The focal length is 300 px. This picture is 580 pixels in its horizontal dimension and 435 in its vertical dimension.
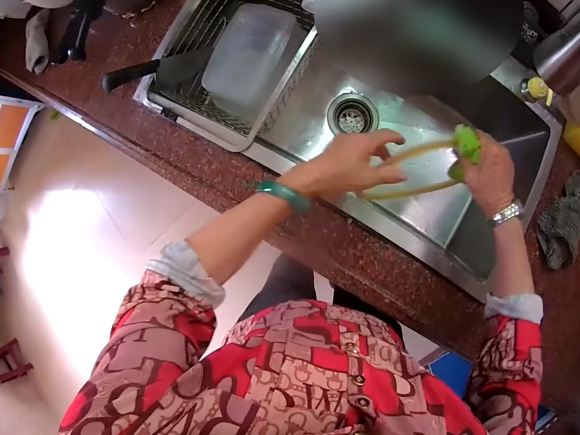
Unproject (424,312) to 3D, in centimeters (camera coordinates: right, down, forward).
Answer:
(22.0, 14.9, 43.0)

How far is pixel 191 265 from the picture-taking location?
0.276m

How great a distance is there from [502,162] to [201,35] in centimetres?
55.3

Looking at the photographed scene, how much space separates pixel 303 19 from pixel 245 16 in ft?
0.368

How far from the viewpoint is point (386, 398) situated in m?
0.208

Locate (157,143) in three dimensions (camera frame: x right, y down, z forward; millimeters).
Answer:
(-227, -131, 472)

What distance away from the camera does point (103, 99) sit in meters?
0.480

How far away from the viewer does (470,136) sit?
32.2 centimetres

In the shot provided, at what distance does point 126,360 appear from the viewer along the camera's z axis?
0.573 ft

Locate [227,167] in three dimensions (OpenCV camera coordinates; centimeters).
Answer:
(-9.7, -7.9, 45.6)

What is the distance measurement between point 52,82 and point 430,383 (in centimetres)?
90.7

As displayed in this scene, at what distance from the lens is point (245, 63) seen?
0.455 m

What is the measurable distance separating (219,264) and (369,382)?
0.651 ft

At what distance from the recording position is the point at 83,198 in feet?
4.614

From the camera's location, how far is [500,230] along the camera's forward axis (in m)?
0.304

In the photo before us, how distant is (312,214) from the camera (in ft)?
1.467
